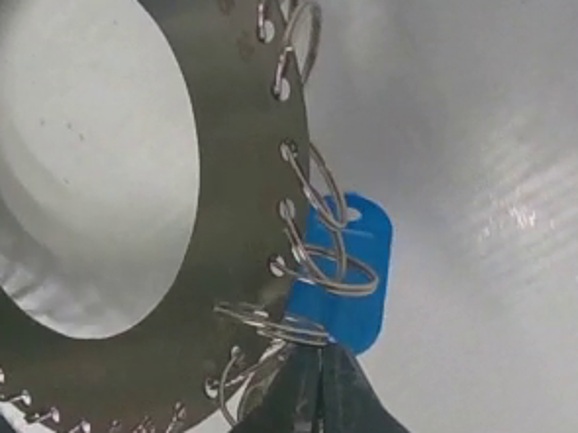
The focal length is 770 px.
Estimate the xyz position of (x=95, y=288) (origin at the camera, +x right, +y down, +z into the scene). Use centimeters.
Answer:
(-5.8, 2.2, 23.0)

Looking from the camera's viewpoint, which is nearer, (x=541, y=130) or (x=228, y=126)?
(x=228, y=126)

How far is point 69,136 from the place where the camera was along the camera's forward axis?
0.712ft

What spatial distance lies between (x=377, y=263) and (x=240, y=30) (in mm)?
59

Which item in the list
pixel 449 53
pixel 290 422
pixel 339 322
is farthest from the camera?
pixel 449 53

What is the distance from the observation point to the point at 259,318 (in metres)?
0.167

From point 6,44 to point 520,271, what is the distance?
0.152m

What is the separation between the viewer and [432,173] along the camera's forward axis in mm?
203

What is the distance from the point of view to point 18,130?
0.719ft

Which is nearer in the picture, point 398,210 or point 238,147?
point 238,147

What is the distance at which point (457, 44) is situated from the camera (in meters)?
0.193

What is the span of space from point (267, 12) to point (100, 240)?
0.091 m

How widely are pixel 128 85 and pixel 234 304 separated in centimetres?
7.3

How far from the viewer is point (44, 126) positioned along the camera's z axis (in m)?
0.218

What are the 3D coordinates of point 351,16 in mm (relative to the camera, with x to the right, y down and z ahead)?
(16, -50, 195)

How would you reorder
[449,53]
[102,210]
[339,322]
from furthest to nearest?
1. [102,210]
2. [449,53]
3. [339,322]

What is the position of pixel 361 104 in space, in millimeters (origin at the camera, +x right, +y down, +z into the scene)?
(19, -29, 201)

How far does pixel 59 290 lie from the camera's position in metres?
0.232

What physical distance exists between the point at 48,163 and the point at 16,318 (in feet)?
0.149

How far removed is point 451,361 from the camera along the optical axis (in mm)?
217

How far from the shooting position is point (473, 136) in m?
0.198

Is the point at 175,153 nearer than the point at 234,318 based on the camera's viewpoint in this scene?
No

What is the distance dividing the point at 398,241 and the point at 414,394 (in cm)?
4.8
